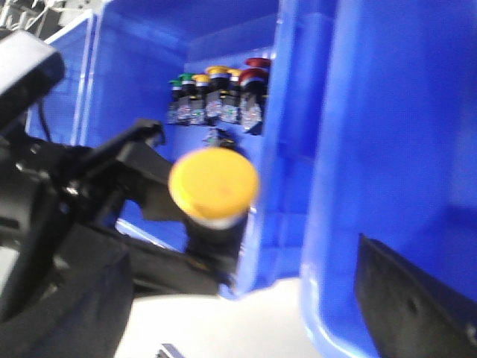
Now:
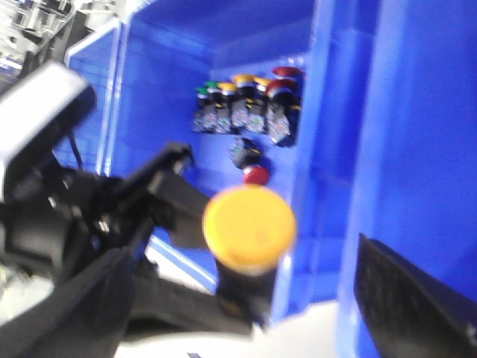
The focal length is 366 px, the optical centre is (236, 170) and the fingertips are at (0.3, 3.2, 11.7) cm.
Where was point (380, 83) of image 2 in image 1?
[340, 58]
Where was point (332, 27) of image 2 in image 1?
[297, 10]
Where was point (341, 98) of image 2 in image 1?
[306, 79]
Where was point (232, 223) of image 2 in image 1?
[198, 181]
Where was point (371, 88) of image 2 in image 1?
[332, 64]
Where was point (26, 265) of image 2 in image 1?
out of view
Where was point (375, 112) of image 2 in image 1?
[336, 85]
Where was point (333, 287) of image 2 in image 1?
[300, 262]
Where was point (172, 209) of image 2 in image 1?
[142, 179]
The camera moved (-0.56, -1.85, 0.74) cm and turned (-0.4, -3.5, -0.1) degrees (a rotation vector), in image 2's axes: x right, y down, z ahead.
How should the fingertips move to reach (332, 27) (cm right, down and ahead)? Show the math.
Match in image 1: (297, 10)
Lens distortion: small
Without the rotation = (297, 10) rotated by (0.4, 3.5, 0.1) degrees = (321, 5)
Shift in y = 5 - 27 = -22 px
Pixels from centre = 5 - 170 = -165 px
Depth = (focal length * move down - pixels from centre * move ahead) / shift = (366 * (-1.85) - (-165) * 0.74) / (-22) = (-677.1 - (-122.1)) / (-22) = -555 / (-22) = 25.2 cm
Right of the camera = (x - centre x) * depth / focal length = (332 - 236) * 25.2 / 366 = 6.6 cm
Down from the camera = (y - centre y) * depth / focal length = (27 - 170) * 25.2 / 366 = -9.8 cm
From the fingertips = (right, down, depth) - fingertips = (6.6, -9.8, 25.2) - (0.3, 3.2, 11.7) = (6.3, -13.0, 13.5) cm
If I closed now, would that point be between the fingertips? no
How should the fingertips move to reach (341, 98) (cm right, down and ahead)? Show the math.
Match in image 1: (306, 79)
Lens distortion: small
Without the rotation = (306, 79) rotated by (0.4, 3.5, 0.1) degrees = (330, 75)
Shift in y = 75 - 98 = -23 px
Pixels from centre = 75 - 170 = -95 px
Depth = (focal length * move down - pixels from centre * move ahead) / shift = (366 * (-1.85) - (-95) * 0.74) / (-23) = (-677.1 - (-70.3)) / (-23) = -606.8 / (-23) = 26.4 cm
Right of the camera = (x - centre x) * depth / focal length = (341 - 236) * 26.4 / 366 = 7.6 cm
Down from the camera = (y - centre y) * depth / focal length = (98 - 170) * 26.4 / 366 = -5.2 cm
From the fingertips = (right, down, depth) - fingertips = (7.6, -5.2, 26.4) - (0.3, 3.2, 11.7) = (7.3, -8.4, 14.7) cm
If I closed now, would that point be between the fingertips? no
